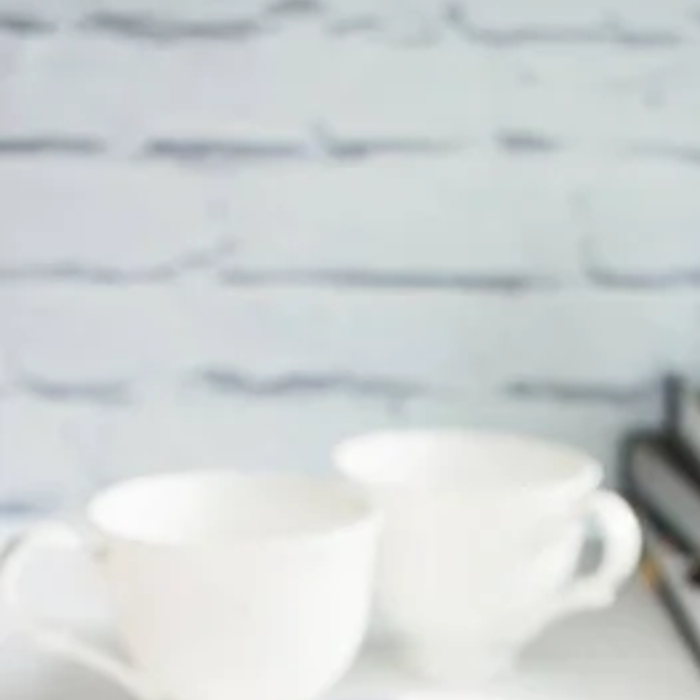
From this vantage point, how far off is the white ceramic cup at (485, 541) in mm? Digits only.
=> 981
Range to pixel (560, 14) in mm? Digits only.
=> 1115
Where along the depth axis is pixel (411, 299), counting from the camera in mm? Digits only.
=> 1156
